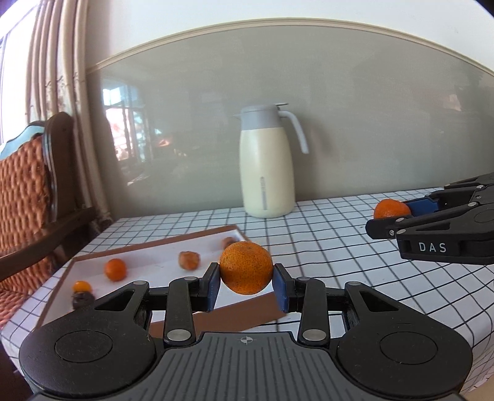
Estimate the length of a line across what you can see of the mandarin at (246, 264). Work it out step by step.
Real size ≈ 3.5 cm
Edges: (246, 241), (246, 294)
Size in pixels = 294 − 241 = 53 px
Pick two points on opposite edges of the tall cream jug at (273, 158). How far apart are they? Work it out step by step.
Real size ≈ 27.2 cm
Edges: (269, 104), (278, 216)
Size in pixels = √((278 − 269)² + (216 − 104)²) = 112 px
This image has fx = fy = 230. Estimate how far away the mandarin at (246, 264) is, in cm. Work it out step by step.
Distance = focal length × real size ÷ size in pixels = 230 × 3.5 ÷ 53 = 15.2 cm
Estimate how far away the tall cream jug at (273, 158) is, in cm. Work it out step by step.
Distance = focal length × real size ÷ size in pixels = 230 × 27.2 ÷ 112 = 55.9 cm
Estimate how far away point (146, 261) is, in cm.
39.8
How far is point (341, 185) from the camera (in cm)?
68.2
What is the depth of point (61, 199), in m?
0.544
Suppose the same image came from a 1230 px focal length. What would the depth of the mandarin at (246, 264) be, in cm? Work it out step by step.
Distance = focal length × real size ÷ size in pixels = 1230 × 3.5 ÷ 53 = 81.2 cm
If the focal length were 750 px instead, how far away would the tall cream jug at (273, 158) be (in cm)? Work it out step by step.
Distance = focal length × real size ÷ size in pixels = 750 × 27.2 ÷ 112 = 182.1 cm
